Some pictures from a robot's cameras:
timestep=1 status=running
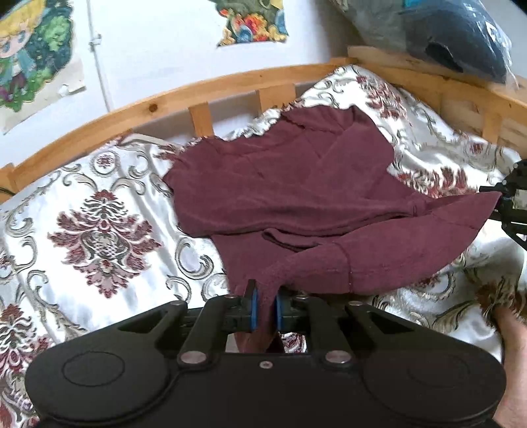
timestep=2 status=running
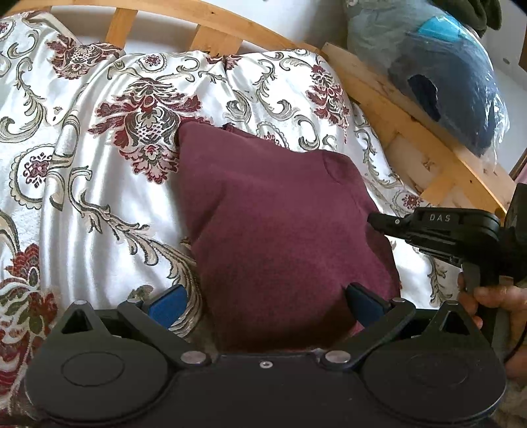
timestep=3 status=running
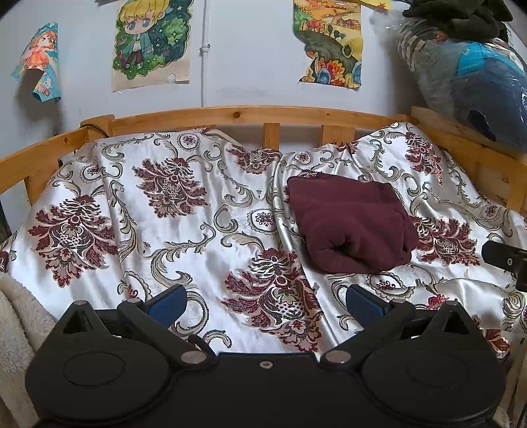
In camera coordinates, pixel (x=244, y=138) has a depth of 721 mm.
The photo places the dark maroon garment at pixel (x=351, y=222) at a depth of 333 mm.
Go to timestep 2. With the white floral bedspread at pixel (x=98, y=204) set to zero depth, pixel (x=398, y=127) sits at 328 mm.
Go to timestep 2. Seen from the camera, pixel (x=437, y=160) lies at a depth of 451 mm.
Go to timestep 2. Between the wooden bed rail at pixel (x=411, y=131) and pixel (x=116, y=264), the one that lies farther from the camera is the wooden bed rail at pixel (x=411, y=131).
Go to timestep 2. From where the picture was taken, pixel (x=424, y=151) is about 469 mm away.
